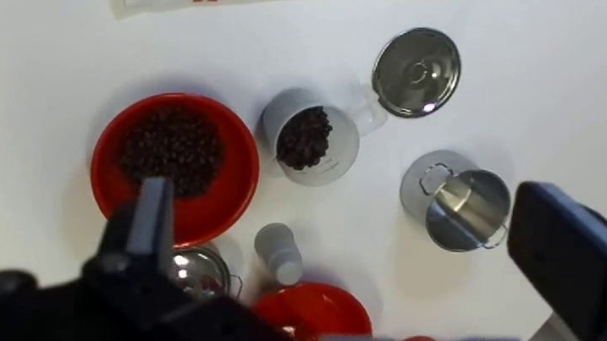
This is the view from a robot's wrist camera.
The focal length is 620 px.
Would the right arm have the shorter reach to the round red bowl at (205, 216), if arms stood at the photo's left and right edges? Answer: no
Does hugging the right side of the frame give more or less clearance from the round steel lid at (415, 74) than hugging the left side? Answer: less
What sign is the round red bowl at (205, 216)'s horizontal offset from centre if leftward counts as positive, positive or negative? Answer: positive
